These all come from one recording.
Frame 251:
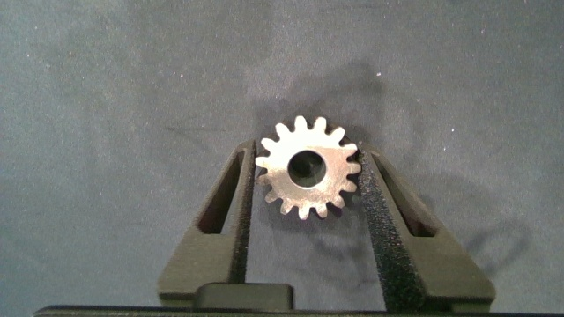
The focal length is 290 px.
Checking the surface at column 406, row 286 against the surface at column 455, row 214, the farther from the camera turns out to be the surface at column 455, row 214.
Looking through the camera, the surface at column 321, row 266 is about 5.8 inches away.
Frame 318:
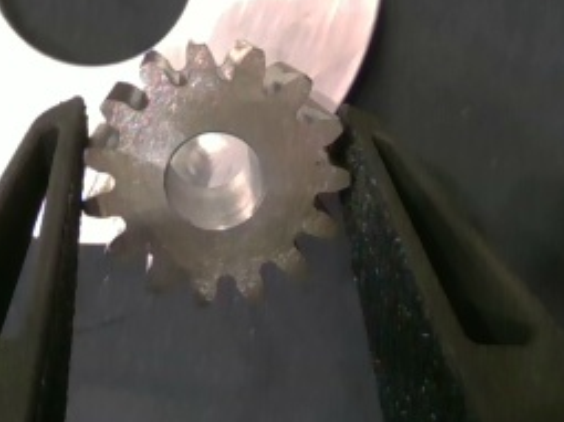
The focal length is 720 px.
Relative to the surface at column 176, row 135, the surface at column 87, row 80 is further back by 2.4 inches.
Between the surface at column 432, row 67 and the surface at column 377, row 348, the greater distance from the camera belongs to the surface at column 432, row 67.
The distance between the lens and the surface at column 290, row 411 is 7.9 inches.
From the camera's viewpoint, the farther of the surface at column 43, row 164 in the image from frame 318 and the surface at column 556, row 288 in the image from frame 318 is the surface at column 556, row 288 in the image from frame 318.
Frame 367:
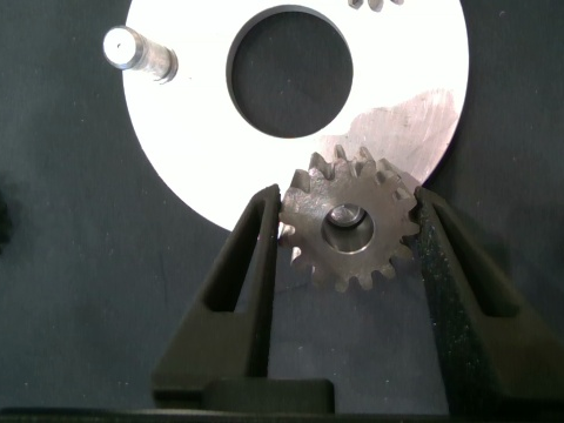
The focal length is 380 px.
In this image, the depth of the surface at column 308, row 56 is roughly 6.0 inches.
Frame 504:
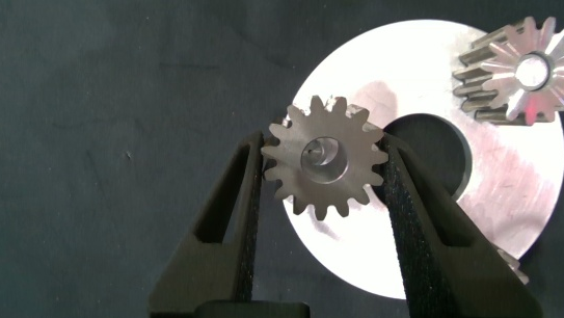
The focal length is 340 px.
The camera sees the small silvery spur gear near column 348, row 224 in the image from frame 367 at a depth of 4.8 inches.
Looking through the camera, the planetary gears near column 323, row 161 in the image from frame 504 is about 4.7 inches away.
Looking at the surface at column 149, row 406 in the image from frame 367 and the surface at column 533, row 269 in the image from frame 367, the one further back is the surface at column 149, row 406 in the image from frame 367.
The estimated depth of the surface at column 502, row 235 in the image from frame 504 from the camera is 6.3 inches.
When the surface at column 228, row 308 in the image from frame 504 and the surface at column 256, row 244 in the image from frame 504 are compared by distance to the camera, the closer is the surface at column 228, row 308 in the image from frame 504.
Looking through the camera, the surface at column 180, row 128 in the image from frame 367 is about 6.3 inches away.
